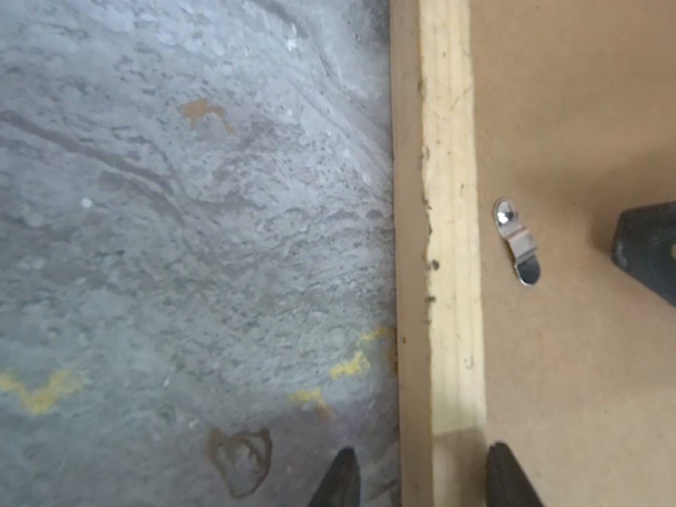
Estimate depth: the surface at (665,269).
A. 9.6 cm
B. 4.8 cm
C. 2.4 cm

A

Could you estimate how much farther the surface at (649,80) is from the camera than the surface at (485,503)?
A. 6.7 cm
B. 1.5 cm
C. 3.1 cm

C

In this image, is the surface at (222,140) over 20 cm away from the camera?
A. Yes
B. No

B

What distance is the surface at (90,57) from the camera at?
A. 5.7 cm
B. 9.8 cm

B

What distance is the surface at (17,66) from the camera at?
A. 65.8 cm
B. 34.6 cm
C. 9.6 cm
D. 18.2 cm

C

